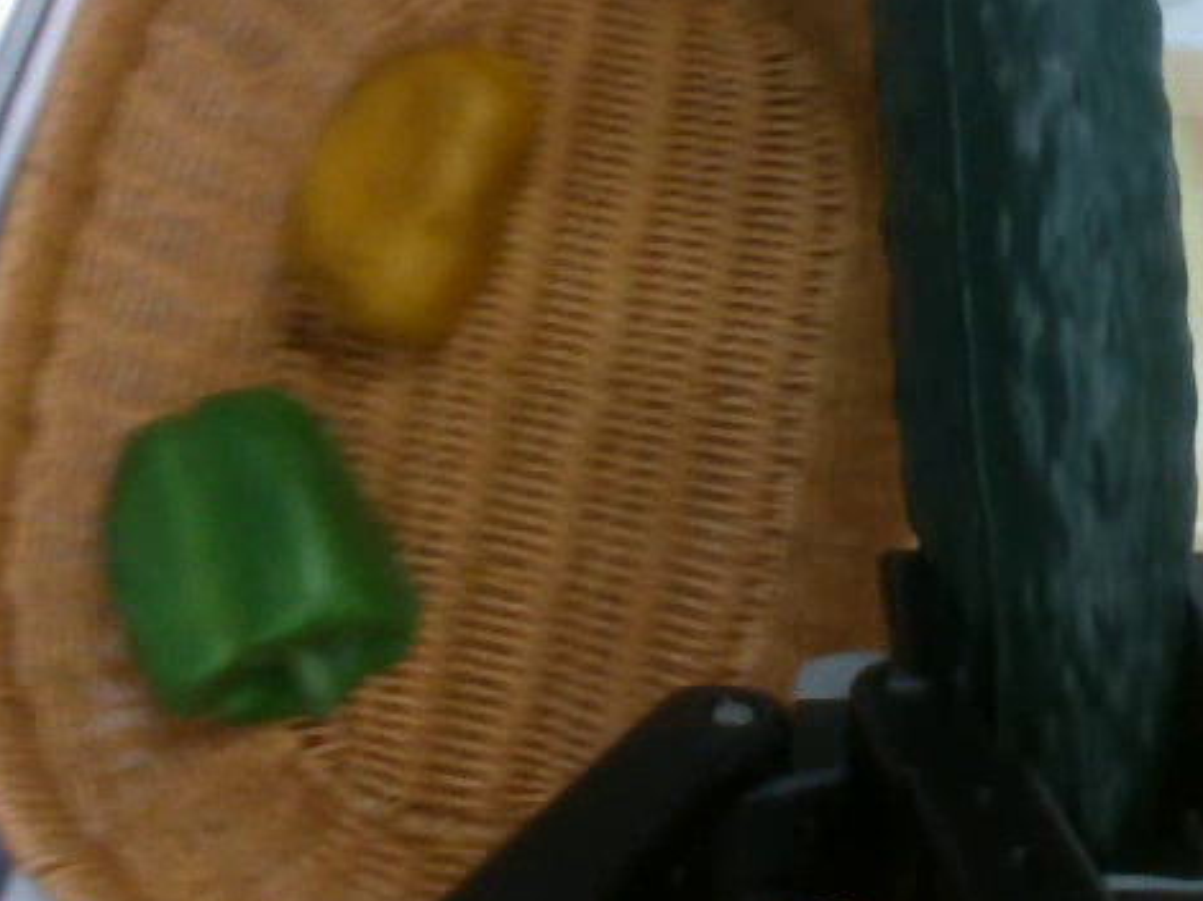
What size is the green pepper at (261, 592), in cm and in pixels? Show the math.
True span ≈ 9.0 cm
Opposite edges: (185, 410), (312, 715)
Span in the image = √((312 − 185)² + (715 − 410)²) = 330 px
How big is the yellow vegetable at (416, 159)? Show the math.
True span ≈ 8.4 cm
Opposite edges: (360, 329), (454, 47)
Span in the image = √((454 − 360)² + (329 − 47)²) = 297 px
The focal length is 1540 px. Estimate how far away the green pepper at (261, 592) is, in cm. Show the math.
Depth = focal length × true span ÷ span in the image = 1540 × 9.0 ÷ 330 = 42.0 cm
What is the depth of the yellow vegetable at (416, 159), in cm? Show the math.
Depth = focal length × true span ÷ span in the image = 1540 × 8.4 ÷ 297 = 43.6 cm
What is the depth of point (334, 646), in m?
0.411
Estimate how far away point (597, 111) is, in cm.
48.3
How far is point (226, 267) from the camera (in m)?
0.479
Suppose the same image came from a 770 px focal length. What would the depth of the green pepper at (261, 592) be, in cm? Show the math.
Depth = focal length × true span ÷ span in the image = 770 × 9.0 ÷ 330 = 21.0 cm
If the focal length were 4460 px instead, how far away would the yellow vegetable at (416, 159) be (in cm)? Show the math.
Depth = focal length × true span ÷ span in the image = 4460 × 8.4 ÷ 297 = 126.1 cm
